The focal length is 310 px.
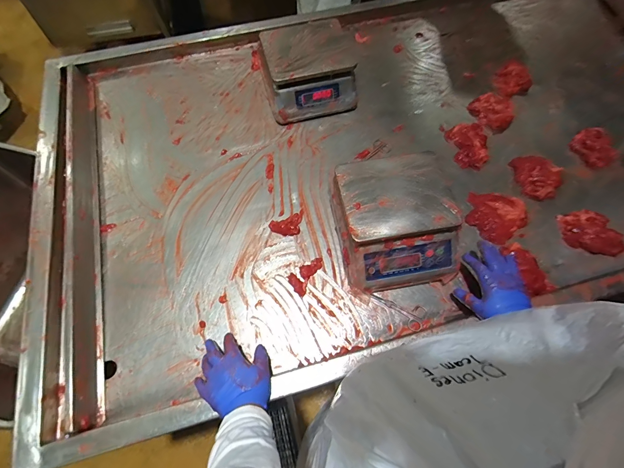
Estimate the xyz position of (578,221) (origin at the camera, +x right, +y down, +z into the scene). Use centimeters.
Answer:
(59.9, -2.7, 70.7)

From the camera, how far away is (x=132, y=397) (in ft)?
2.016

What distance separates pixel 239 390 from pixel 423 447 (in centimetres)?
41.2

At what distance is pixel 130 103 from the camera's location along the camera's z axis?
0.911 metres

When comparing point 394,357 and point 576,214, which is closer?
point 394,357

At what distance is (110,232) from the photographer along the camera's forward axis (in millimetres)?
753

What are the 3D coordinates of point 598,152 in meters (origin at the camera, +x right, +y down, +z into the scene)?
(0.711, -0.202, 0.780)

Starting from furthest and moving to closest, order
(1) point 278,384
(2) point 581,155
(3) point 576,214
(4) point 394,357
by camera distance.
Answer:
(2) point 581,155
(3) point 576,214
(1) point 278,384
(4) point 394,357

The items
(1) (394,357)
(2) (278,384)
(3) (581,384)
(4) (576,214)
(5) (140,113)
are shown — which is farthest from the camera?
(5) (140,113)

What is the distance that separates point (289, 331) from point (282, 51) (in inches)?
27.40

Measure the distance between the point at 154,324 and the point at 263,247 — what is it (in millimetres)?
283

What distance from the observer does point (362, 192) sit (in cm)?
64.7

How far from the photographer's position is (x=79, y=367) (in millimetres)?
605

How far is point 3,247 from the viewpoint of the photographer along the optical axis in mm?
1200

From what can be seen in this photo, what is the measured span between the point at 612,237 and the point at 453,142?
1.327 ft

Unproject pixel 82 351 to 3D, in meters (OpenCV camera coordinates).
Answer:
(-0.455, 0.233, 0.622)

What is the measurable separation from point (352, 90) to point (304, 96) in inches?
5.25

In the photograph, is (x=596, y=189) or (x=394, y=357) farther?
(x=596, y=189)

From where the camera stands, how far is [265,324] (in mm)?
669

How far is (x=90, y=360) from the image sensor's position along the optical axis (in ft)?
2.057

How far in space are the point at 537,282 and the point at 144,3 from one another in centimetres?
221.1

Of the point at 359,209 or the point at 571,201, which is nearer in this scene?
the point at 359,209

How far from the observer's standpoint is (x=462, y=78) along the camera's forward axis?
35.48 inches
